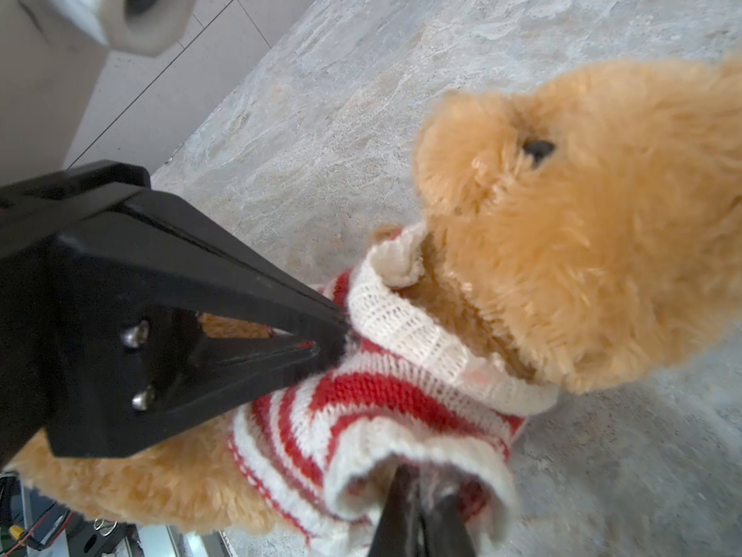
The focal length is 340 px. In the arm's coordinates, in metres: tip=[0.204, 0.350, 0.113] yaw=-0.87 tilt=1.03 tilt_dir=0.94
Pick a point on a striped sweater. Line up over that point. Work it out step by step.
Striped sweater: pixel (415, 401)
Spot straight below the gripper: (408, 472)
Error right in the image ≈ 0.007 m
Error up in the image ≈ 0.015 m
Image right, in the arm's axes = (cos(yaw), sin(yaw)) = (cos(-0.87), sin(-0.87)) = (0.645, -0.764)
Image up, in the arm's axes = (-sin(yaw), cos(yaw)) = (0.764, 0.645)
Move = error right × image right + error up × image up = 0.007 × (0.645, -0.764) + 0.015 × (0.764, 0.645) = (0.016, 0.004) m
Target = tip + move = (0.204, 0.350) + (0.016, 0.004) = (0.220, 0.354) m
Length of the move = √(0.016² + 0.004²) = 0.016 m
Lined up to begin with (within 0.02 m)? 0.016 < 0.02, so yes
